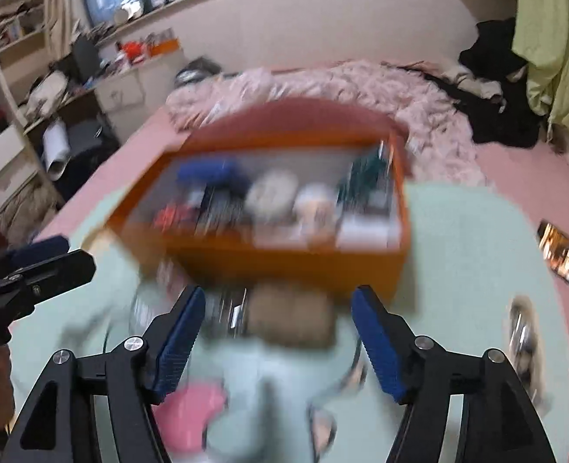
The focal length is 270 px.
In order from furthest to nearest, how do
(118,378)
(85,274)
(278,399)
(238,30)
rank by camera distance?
(238,30), (85,274), (278,399), (118,378)

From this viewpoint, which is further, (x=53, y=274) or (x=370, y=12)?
(x=370, y=12)

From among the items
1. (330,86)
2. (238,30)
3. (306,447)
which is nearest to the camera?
(306,447)

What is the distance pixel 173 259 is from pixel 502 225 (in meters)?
0.318

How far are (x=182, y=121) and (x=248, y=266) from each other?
3.181ft

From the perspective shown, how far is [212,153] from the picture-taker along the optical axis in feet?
0.899

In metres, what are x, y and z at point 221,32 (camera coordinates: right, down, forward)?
(-0.337, -1.068, 1.131)

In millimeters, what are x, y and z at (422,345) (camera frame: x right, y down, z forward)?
(43, 36, 71)

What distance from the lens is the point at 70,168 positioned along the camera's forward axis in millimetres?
1244

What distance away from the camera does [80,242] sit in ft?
0.988

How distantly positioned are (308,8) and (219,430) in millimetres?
1451

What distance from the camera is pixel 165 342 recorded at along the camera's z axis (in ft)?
0.237

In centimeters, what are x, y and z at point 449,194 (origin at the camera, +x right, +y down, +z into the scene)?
(18.3, -3.9, 25.5)

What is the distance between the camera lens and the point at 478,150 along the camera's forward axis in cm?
58.9

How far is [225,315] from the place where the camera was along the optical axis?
19.8 cm

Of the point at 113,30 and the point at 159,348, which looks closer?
the point at 159,348

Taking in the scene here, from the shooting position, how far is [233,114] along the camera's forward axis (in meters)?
0.390

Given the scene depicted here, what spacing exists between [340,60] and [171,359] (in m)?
1.422

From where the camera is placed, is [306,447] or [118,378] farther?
[306,447]

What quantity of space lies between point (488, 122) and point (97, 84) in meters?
1.870

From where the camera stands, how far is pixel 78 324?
0.677ft

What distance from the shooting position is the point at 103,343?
0.625ft

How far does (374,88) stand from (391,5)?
55.0cm
